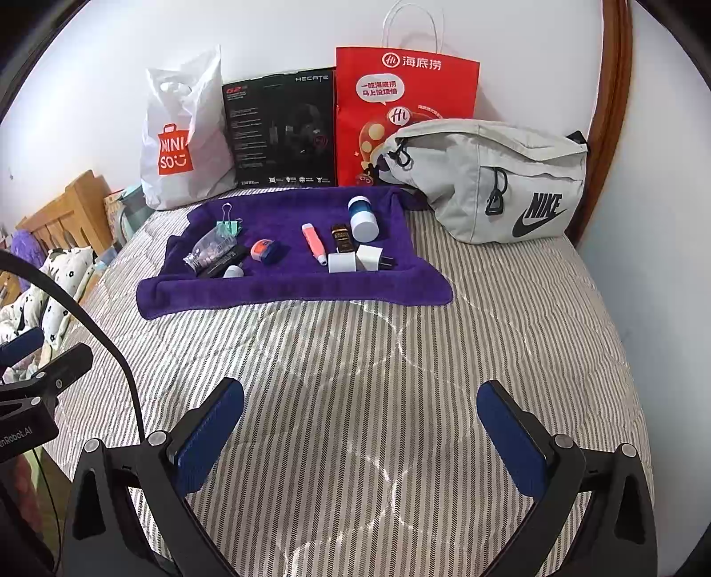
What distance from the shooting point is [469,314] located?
0.30 meters

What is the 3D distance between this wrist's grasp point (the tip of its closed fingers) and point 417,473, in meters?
0.13

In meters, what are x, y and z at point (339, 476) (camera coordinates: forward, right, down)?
(0.188, -0.018, 0.140)

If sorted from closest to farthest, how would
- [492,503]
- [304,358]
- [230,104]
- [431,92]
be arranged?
[492,503], [304,358], [431,92], [230,104]

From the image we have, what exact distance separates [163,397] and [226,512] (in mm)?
137

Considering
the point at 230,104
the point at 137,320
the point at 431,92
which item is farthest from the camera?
the point at 230,104

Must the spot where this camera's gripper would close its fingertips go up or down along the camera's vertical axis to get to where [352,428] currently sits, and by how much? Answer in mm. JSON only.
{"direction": "down", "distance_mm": 71}

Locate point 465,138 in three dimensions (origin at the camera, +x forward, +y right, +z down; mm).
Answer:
(280, 130, -206)

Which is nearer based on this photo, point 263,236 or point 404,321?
point 404,321

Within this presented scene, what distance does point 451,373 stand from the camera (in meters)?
0.25

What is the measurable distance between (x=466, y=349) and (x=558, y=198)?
307 millimetres

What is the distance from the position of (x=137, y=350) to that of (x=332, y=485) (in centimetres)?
28.2

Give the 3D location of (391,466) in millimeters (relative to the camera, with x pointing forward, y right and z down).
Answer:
(194, 25, 134)

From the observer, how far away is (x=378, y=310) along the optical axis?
300 millimetres

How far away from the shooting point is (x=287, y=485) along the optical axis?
0.18m

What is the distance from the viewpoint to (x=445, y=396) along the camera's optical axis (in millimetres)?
236

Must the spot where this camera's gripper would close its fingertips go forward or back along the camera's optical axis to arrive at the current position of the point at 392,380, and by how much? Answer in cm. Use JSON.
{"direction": "forward", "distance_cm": 11.7}

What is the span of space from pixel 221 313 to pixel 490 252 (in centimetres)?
38.0

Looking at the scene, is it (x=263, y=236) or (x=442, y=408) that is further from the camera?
(x=263, y=236)

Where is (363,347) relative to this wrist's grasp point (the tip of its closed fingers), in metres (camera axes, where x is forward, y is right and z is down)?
(0.142, 0.001, 0.009)

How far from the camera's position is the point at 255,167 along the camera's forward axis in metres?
0.46

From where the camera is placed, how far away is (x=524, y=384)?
239 millimetres

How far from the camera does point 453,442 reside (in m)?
0.21

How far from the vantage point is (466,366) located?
0.838 feet

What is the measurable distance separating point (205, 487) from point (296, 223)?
37.0 centimetres

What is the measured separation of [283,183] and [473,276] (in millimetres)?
392

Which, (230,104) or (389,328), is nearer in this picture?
(389,328)
